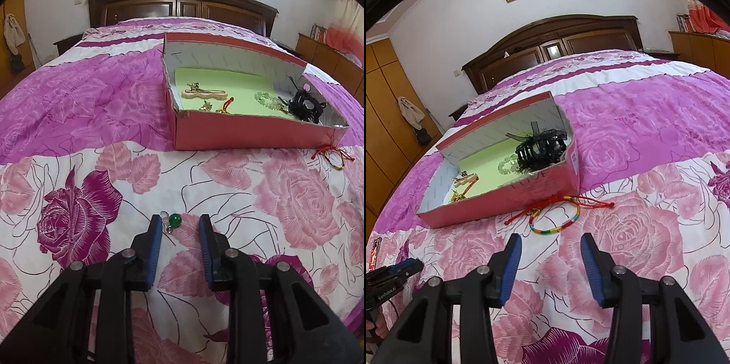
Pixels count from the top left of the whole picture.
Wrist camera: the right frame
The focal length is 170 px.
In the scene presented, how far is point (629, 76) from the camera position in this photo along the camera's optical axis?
0.492 meters

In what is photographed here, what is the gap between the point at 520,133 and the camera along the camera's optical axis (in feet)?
1.035

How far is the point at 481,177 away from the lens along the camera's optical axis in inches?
11.94

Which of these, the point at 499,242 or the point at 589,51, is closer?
the point at 499,242

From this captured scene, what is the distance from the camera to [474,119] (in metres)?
0.855

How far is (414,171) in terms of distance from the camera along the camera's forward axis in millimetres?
577

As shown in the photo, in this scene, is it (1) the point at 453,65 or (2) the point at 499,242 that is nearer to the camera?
(2) the point at 499,242

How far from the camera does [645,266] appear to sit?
4.34 inches

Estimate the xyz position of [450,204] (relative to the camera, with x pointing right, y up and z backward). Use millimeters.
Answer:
(-127, -27, -198)

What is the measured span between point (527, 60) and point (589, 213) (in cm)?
188.1

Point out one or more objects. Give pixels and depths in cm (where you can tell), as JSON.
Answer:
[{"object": "dark headboard", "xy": [555, 47], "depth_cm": 138.8}, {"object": "floral pink bedspread", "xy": [662, 224], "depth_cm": 12.6}, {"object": "pale bead bracelet", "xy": [506, 165]}, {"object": "red cardboard box", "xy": [483, 209], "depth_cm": 20.8}]

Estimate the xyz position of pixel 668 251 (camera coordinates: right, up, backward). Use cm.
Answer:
(10.0, -5.5, -10.8)

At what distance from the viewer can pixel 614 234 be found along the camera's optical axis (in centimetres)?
14.3

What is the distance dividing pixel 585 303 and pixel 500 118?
0.976 feet

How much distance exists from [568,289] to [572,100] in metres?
0.421

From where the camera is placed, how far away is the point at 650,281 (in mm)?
65

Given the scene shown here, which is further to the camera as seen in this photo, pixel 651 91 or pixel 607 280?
pixel 651 91
